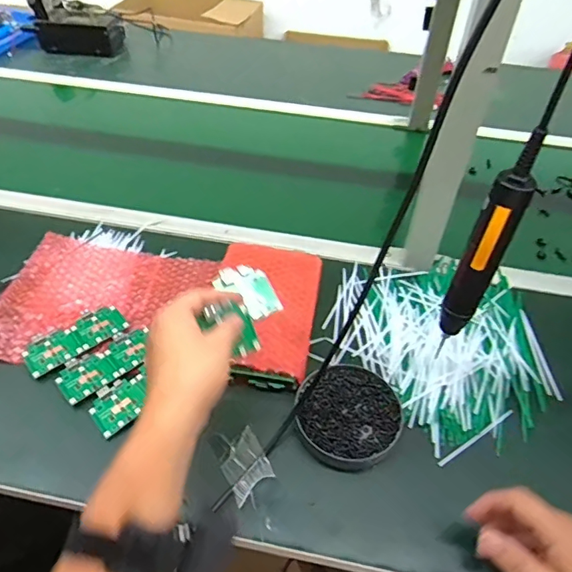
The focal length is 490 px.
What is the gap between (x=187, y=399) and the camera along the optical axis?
359mm

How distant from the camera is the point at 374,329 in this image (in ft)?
2.052

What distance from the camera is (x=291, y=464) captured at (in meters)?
0.499

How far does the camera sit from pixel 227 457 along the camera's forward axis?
50.1 cm

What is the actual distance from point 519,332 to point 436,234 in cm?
17.2

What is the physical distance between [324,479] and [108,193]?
813mm

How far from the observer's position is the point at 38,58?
123.0cm

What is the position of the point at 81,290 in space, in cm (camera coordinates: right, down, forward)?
(-27.1, 0.6, 64.4)

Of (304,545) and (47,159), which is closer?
(304,545)

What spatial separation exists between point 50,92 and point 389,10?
189.1 cm

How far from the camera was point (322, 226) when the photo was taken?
3.300 ft

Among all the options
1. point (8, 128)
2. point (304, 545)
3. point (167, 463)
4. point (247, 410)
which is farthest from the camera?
point (8, 128)

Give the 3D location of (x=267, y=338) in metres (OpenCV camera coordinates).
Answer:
(-0.021, 0.061, 0.563)

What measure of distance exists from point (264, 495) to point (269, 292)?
200 mm

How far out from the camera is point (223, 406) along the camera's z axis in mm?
543

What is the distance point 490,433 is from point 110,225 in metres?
0.602

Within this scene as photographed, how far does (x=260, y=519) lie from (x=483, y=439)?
257 mm

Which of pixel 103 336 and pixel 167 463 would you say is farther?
pixel 103 336

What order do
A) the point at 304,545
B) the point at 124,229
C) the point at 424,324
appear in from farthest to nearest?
1. the point at 124,229
2. the point at 424,324
3. the point at 304,545

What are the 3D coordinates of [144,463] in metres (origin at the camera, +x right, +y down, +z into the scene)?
(-0.098, 0.123, 0.339)

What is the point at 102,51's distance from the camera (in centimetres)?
123.5

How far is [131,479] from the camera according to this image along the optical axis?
33.3cm
